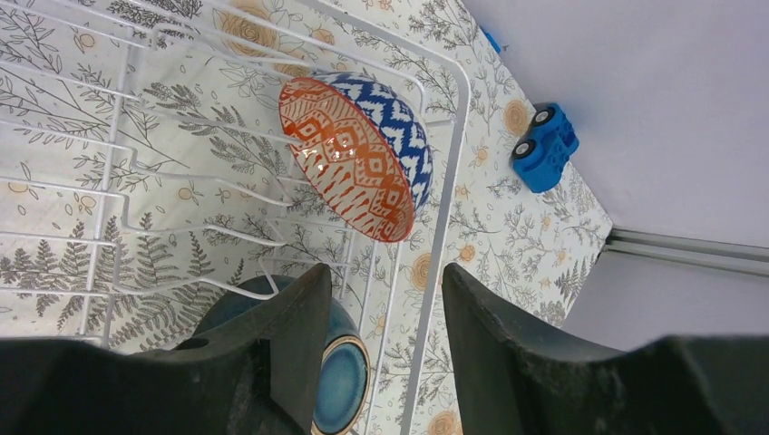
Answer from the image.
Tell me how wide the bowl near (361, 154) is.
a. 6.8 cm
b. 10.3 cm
a. 6.8 cm
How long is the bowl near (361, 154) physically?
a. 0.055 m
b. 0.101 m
b. 0.101 m
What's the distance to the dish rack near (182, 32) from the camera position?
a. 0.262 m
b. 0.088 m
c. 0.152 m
a. 0.262 m
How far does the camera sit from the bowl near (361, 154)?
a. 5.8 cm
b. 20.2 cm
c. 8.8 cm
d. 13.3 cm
b. 20.2 cm
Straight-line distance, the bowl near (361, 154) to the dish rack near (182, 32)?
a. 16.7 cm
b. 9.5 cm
a. 16.7 cm
